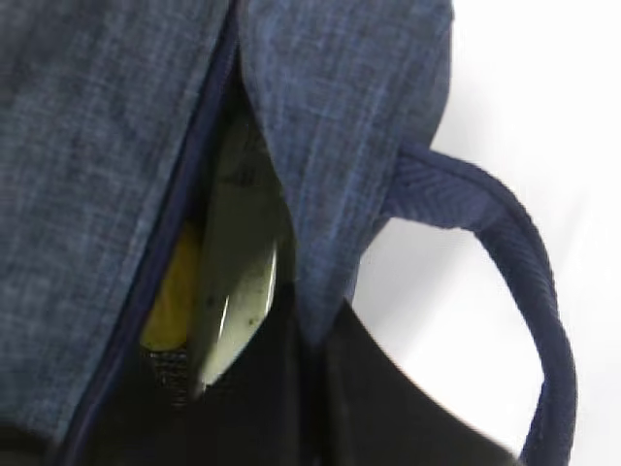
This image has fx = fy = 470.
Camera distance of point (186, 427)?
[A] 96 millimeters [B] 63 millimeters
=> [B] 63 millimeters
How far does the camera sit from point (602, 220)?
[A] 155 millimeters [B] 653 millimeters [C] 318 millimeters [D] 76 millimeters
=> [C] 318 millimeters
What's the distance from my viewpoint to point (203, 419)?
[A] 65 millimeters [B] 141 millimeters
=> [A] 65 millimeters
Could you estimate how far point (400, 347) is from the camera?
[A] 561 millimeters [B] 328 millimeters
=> [B] 328 millimeters
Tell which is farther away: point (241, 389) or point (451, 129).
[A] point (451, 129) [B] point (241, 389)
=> [A] point (451, 129)
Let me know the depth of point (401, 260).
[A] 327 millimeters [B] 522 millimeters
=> [A] 327 millimeters
